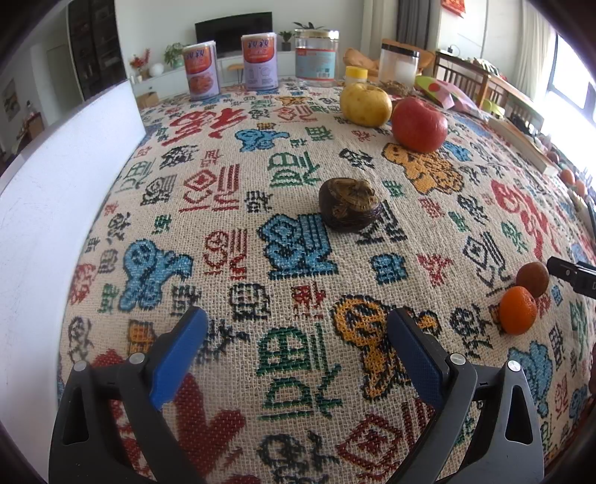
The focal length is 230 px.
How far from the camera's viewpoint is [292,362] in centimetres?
10.0

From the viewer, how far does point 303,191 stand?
17.1 centimetres

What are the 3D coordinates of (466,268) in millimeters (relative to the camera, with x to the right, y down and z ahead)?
(120, 15, 127)

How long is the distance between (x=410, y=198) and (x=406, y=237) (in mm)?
46

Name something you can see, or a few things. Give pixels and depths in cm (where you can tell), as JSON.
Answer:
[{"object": "red apple", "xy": [419, 125], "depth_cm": 18.8}, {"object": "white board", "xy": [56, 194]}, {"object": "orange mandarin", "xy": [518, 310]}, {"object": "yellow apple", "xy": [365, 104], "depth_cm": 22.3}, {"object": "dark mangosteen", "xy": [349, 204], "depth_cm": 13.3}, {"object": "brown round fruit", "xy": [533, 279]}]

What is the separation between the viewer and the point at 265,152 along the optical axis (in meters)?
0.209

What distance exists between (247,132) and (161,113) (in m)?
0.250

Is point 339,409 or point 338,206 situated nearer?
point 339,409

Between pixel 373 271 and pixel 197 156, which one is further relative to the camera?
pixel 197 156

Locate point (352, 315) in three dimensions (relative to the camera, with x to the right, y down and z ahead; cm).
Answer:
(3.0, 3.6, 11.4)

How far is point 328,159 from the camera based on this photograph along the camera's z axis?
200 millimetres

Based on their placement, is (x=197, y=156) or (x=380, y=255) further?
(x=197, y=156)

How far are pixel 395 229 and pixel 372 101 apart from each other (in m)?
0.174

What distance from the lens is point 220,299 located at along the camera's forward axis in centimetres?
11.9

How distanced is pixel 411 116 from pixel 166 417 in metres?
0.308

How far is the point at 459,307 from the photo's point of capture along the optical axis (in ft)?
0.366

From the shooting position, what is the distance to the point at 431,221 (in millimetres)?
154

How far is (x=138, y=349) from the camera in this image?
3.87 inches
